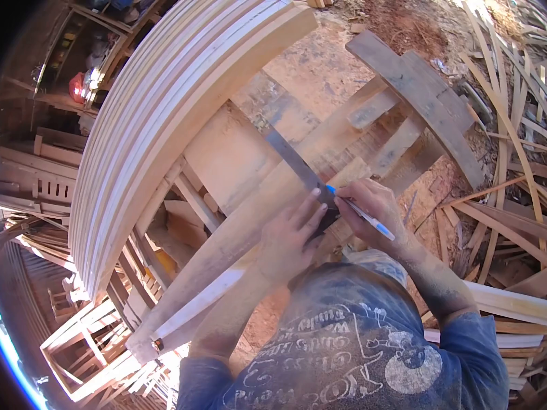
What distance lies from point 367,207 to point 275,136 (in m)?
0.207

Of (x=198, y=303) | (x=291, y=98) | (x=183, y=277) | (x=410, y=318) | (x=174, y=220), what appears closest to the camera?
(x=410, y=318)

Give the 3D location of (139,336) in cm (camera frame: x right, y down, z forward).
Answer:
(-89.1, 81.9, 94.4)

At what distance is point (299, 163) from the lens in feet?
1.180

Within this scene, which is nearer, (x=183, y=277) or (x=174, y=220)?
(x=183, y=277)

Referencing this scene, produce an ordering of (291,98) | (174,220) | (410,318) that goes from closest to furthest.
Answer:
1. (410,318)
2. (291,98)
3. (174,220)

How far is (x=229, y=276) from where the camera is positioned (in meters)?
0.444

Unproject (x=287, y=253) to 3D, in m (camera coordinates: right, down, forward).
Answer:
(0.023, 0.080, 0.343)

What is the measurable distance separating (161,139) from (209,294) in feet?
1.378

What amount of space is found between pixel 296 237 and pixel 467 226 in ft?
4.177

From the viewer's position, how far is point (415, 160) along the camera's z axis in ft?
1.177

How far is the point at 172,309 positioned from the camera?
2.342ft

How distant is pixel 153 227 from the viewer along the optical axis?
1.041 meters

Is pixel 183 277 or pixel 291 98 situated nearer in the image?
pixel 291 98

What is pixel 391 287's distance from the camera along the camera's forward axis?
1.091 feet

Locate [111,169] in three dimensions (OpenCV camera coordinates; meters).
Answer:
(-0.628, -0.139, 0.620)

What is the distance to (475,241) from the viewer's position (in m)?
0.821

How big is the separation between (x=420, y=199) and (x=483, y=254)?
2.048ft

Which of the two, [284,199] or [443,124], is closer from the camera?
[443,124]

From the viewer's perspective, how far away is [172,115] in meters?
0.471

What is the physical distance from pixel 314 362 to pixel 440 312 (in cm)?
25.6

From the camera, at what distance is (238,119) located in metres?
0.544

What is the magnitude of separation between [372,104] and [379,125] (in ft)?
0.175
